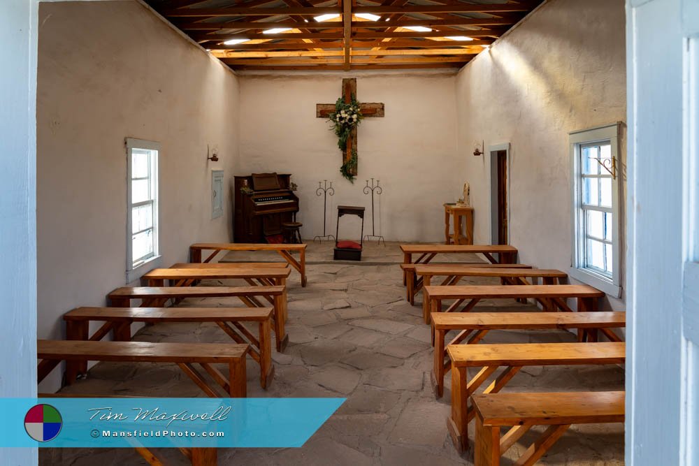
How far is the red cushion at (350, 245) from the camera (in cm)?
856.2
